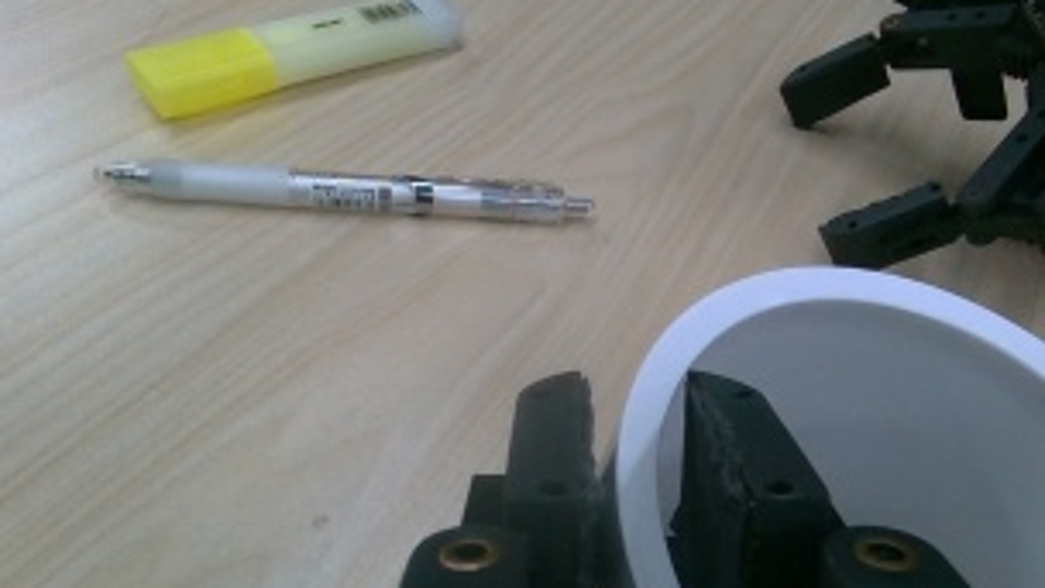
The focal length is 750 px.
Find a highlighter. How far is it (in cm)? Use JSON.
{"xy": [197, 73], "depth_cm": 23.4}
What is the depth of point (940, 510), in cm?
12.5
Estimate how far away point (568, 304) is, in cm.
23.0
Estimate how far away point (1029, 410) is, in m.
0.10
